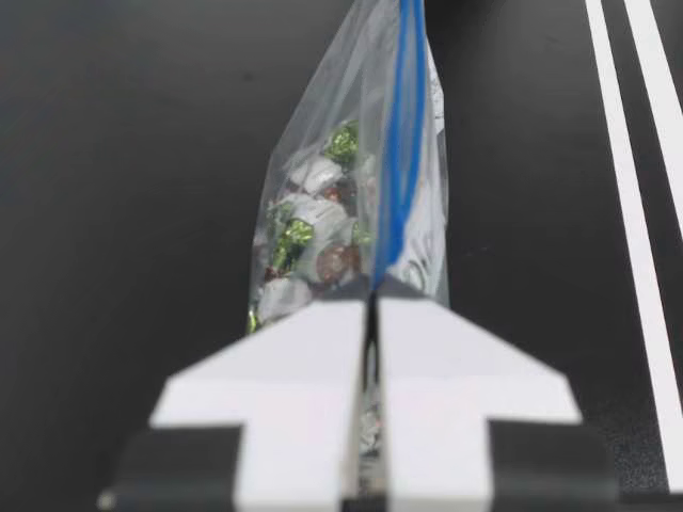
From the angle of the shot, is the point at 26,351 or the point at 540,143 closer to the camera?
the point at 26,351

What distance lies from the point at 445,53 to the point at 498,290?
174mm

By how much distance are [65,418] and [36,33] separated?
24.1 cm

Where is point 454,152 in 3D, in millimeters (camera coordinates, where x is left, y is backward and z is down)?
(-49, -365, -54)

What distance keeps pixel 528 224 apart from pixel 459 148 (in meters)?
0.059

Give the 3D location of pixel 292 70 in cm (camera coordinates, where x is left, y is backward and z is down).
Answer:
(4.0, -38.7, -10.3)

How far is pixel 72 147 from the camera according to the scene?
340mm

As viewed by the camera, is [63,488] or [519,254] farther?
[519,254]

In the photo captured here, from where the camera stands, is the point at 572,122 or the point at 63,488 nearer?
the point at 63,488

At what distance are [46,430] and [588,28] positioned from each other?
38.7 cm

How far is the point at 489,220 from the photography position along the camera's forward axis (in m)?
0.337

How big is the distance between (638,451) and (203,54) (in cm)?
30.3

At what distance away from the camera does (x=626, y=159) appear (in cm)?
37.0

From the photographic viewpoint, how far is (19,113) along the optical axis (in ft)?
1.150

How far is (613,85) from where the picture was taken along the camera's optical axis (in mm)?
407

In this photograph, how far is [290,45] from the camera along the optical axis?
40.1cm

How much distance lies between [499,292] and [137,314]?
0.160 m

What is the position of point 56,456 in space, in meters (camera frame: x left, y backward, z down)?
(0.113, -0.251, 0.075)

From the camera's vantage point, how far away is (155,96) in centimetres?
36.6

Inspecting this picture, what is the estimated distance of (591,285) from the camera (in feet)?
1.044

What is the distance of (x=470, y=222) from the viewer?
0.336 metres
